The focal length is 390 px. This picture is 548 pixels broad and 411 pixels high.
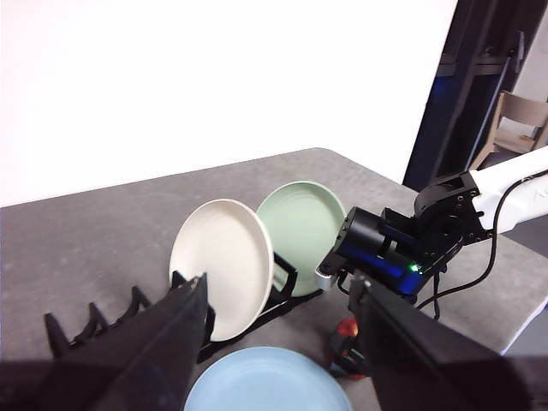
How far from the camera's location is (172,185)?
94.2 cm

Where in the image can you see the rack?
(128,313)

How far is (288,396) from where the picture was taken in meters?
0.495

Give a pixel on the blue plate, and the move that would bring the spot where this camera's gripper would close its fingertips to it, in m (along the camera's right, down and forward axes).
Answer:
[266,380], offset (-0.019, 0.198, 0.387)

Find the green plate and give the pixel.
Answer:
(299,223)

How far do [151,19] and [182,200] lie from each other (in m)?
0.382

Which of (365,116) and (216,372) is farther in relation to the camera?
(365,116)

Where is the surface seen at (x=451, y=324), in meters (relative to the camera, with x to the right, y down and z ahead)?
(0.289, 0.200, 0.661)

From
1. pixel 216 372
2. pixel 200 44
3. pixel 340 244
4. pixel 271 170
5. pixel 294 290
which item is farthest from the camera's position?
pixel 271 170

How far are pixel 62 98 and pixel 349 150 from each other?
3.178 ft

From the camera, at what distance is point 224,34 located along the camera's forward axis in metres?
0.913

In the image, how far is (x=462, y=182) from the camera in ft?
1.324

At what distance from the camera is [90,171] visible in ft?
2.821

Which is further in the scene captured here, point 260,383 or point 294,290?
point 294,290

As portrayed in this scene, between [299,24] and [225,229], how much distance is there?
70.1cm

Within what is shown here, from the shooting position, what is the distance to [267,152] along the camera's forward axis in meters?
1.183

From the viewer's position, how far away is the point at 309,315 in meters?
0.635

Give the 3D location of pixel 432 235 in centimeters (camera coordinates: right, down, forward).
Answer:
(15.9, 3.1, 40.7)

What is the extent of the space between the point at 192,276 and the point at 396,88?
115.9 centimetres

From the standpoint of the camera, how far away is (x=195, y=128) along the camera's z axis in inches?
38.62
